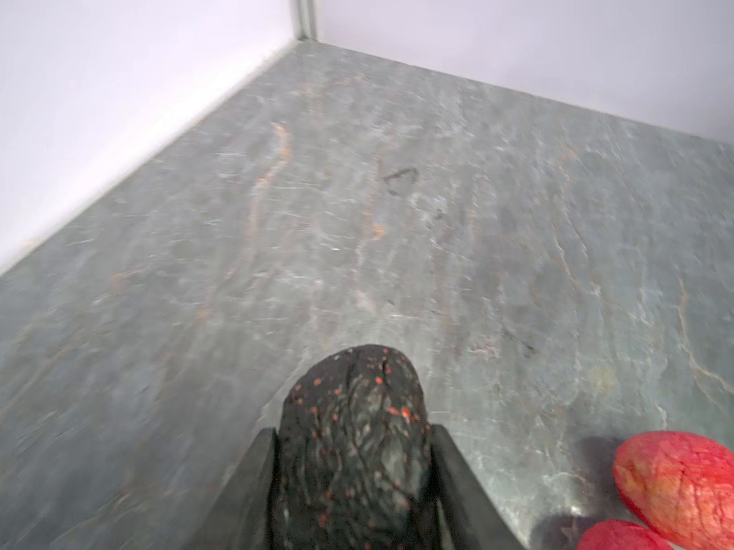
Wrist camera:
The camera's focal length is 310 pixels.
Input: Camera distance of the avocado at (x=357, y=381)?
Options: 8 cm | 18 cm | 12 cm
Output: 8 cm
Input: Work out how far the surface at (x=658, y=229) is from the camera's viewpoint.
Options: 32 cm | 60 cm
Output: 32 cm
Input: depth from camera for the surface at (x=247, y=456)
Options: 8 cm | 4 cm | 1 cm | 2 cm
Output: 8 cm
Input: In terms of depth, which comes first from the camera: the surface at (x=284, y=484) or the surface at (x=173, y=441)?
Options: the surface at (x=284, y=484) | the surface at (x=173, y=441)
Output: the surface at (x=284, y=484)
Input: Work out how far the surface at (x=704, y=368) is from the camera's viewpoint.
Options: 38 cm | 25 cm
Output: 25 cm
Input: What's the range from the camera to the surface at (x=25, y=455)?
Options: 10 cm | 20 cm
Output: 20 cm
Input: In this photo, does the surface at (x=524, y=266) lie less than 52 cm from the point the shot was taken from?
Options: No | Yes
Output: Yes
